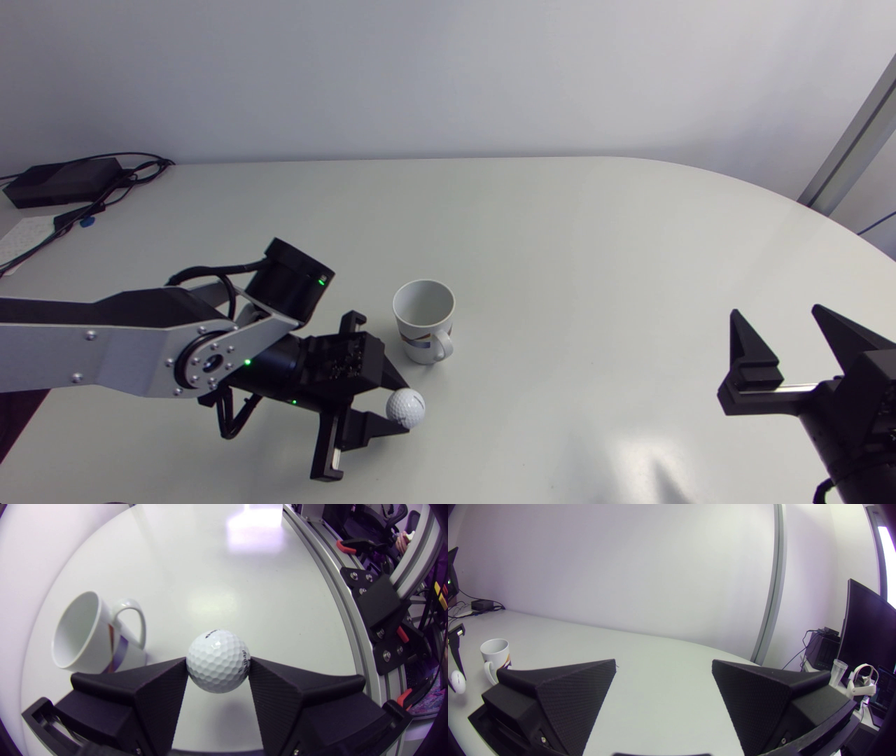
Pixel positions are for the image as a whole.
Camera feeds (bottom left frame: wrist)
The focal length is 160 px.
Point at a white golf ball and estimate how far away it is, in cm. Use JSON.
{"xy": [217, 662], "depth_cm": 11.3}
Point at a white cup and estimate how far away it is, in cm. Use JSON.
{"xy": [92, 634], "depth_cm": 9.2}
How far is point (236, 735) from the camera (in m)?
0.128
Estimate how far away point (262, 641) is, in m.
0.179
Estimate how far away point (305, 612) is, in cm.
19.0
